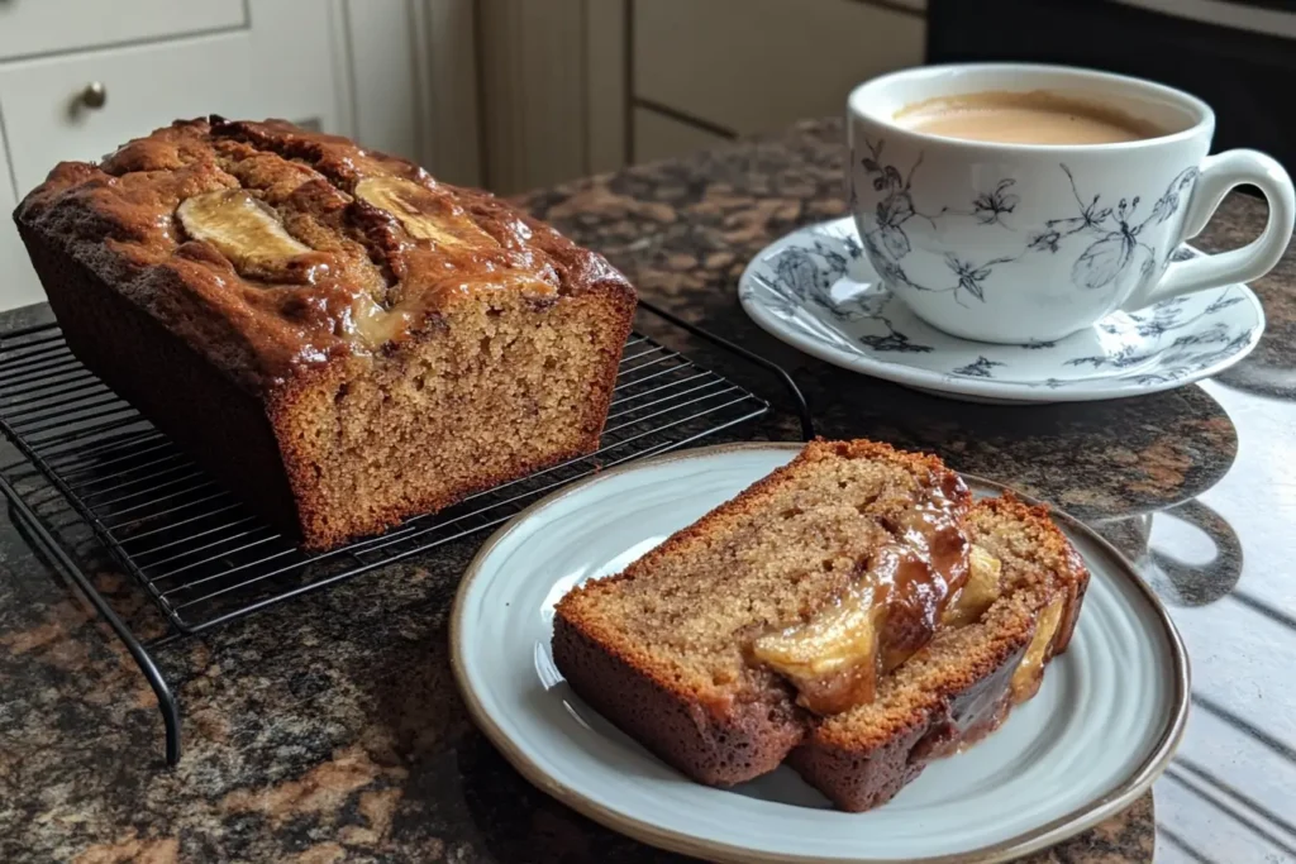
Prompt: Farther one, the white saucer seen at 946,364 or the banana bread loaf seen at 325,319?
Response: The white saucer.

Prompt: Could you estimate how far pixel 896,418 is from the camera?
Response: 23.1 inches.

Prompt: how far away is the banana slice on top seen at 423,211 from the camera in this shot
Response: 22.2 inches.

Prompt: What's the distance to pixel 885,396 from the camera position?
Response: 23.6 inches.

Prompt: What's the camera's distance to pixel 53,668?
Response: 19.0 inches.

Prompt: How far away does pixel 379,450 sit from the point where this was shot?
Response: 20.5 inches.

